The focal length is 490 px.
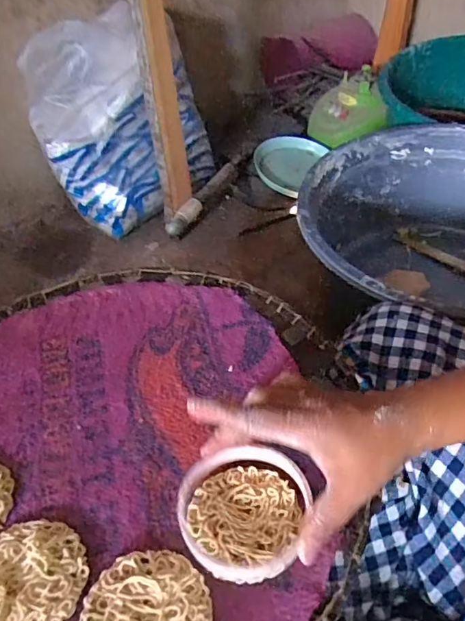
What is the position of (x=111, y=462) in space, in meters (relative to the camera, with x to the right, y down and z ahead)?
(-0.093, 0.116, 0.380)

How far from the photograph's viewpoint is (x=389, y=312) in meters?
0.476

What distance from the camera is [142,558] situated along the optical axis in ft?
1.060

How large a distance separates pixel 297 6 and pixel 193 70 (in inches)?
11.84

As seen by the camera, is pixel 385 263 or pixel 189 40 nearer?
pixel 385 263

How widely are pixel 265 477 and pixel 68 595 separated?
146 mm

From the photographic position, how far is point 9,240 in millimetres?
885

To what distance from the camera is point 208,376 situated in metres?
0.428

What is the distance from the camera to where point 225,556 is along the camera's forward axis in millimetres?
317

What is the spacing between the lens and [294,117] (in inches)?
44.91

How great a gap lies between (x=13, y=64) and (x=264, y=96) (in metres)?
0.537

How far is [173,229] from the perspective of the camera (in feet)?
2.644

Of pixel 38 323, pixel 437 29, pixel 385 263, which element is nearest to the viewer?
pixel 38 323

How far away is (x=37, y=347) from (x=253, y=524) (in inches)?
10.16

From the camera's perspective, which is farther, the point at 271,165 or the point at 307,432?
the point at 271,165

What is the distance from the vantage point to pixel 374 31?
125.9 cm

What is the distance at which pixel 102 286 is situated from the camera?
1.655 feet

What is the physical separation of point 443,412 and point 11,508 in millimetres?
306

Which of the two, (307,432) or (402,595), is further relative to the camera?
(402,595)

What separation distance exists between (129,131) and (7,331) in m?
0.486

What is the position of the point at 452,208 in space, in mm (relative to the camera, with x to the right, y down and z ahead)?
(365, -170, 813)

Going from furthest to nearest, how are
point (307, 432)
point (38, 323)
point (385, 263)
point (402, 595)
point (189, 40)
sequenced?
point (189, 40)
point (385, 263)
point (38, 323)
point (402, 595)
point (307, 432)

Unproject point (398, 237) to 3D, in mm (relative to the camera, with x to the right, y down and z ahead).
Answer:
(284, -124, 838)
